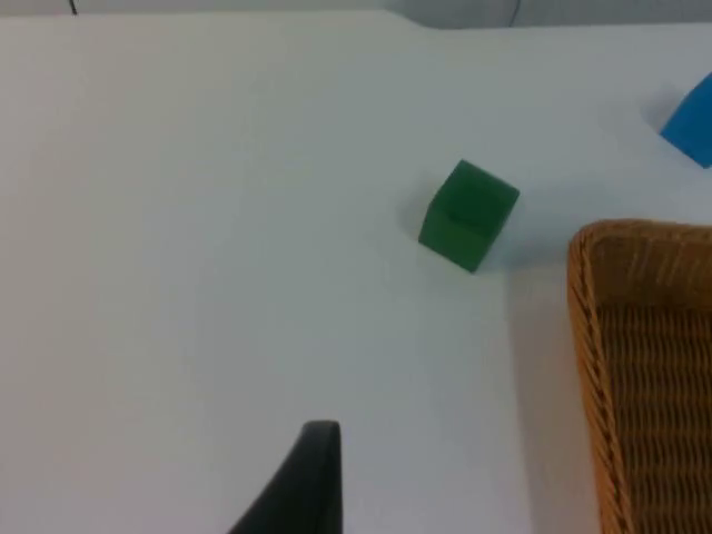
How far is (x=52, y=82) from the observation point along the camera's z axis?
555 millimetres

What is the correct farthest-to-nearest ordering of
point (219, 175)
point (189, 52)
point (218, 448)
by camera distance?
point (189, 52)
point (219, 175)
point (218, 448)

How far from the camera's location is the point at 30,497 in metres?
0.401

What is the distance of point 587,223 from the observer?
0.537 m

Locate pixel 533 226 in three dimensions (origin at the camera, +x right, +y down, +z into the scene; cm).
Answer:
(13.4, -4.1, 53.0)

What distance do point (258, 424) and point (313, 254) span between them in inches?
5.19

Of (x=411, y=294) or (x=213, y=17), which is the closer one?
(x=411, y=294)

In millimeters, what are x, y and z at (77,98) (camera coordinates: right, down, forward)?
(-226, -145, 550)

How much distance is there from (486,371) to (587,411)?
0.084 meters

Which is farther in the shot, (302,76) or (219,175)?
(302,76)

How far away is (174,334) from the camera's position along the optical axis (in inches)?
18.08

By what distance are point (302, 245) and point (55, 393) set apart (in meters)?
0.191

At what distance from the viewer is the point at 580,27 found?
0.649 metres

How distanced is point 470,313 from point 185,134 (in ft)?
0.865

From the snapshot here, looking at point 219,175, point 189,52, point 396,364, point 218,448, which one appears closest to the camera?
point 218,448

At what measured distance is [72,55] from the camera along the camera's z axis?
571mm

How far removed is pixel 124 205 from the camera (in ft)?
1.658

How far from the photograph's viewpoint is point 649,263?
471mm

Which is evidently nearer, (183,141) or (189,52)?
(183,141)

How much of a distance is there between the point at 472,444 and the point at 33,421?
0.898 feet

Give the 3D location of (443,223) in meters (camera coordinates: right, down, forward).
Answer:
(0.058, -0.039, 0.474)

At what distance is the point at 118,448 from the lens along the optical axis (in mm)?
419

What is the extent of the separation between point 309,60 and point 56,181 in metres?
0.232
